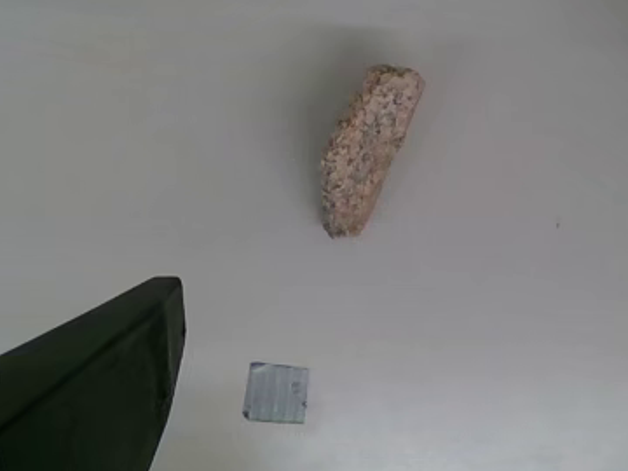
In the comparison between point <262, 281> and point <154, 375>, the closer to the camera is point <154, 375>.
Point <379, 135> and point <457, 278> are 7.7 centimeters apart.
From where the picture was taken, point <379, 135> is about 24.3 centimeters away.
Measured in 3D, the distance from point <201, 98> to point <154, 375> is 18.8 centimeters.
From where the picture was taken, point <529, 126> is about 28.0 centimeters away.
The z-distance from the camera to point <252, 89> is 26.9 centimeters.
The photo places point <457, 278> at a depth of 28.5 centimeters.
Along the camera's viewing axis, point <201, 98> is 26.8 centimeters out.
